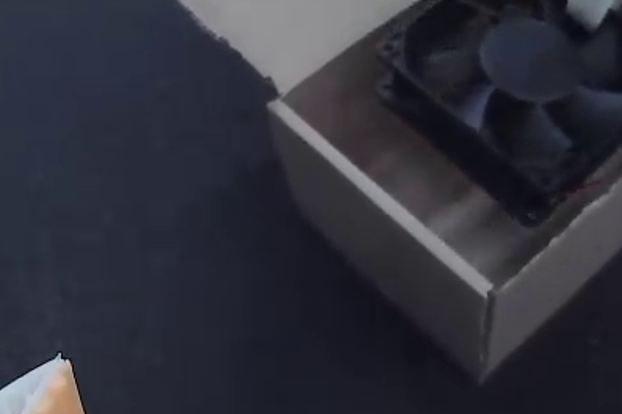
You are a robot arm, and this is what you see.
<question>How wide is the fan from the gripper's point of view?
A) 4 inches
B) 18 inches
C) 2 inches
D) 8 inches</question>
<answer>A</answer>
